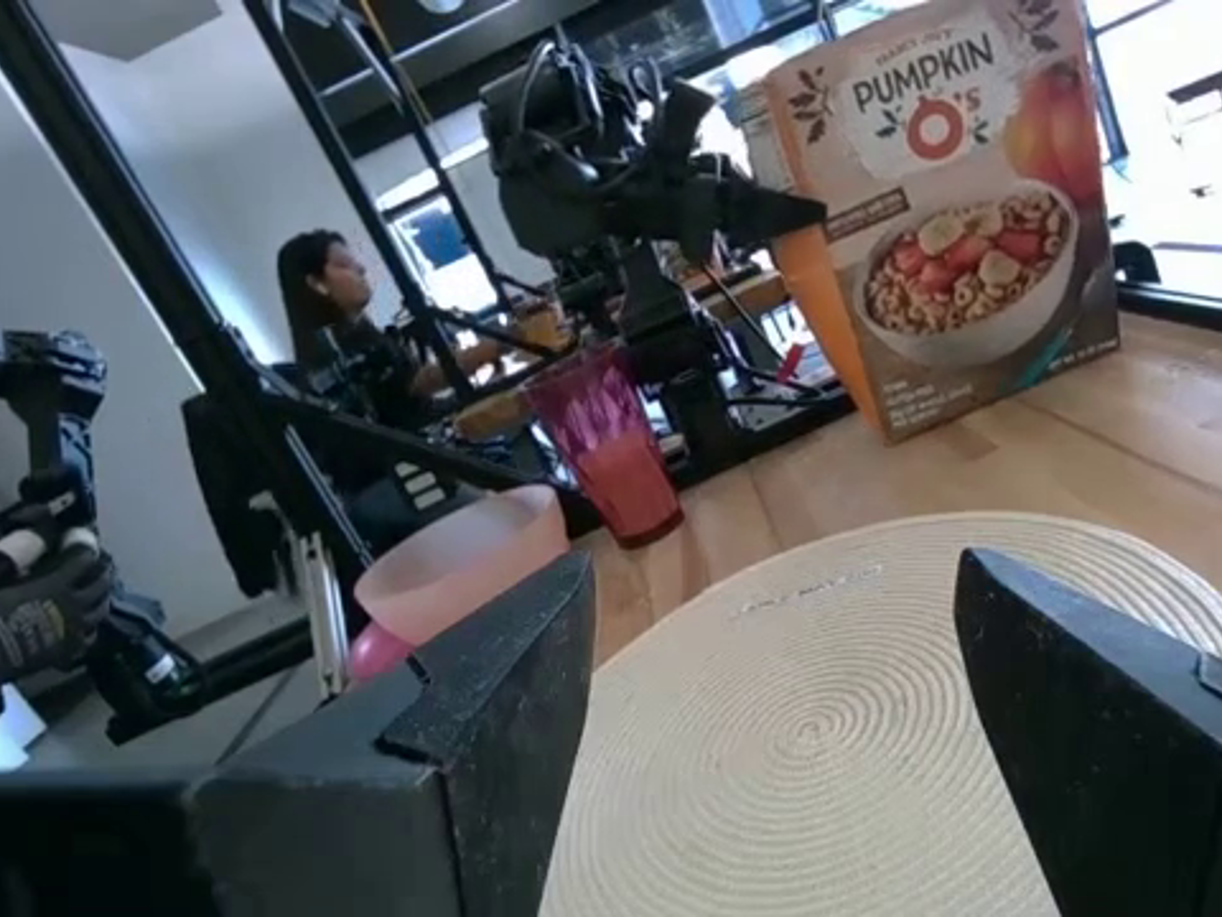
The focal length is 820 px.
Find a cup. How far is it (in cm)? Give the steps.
Location: (581, 393)
Opposite edges: (571, 470), (650, 428)
Apparent span = √((650 - 571)² + (470 - 428)²) = 89 px
Physical span ≈ 7.4 cm
Depth = focal length · physical span / apparent span = 820 · 7.4 / 89 = 68.2 cm
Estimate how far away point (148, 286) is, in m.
0.61
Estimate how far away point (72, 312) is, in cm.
340.1
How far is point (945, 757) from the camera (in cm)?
33.3
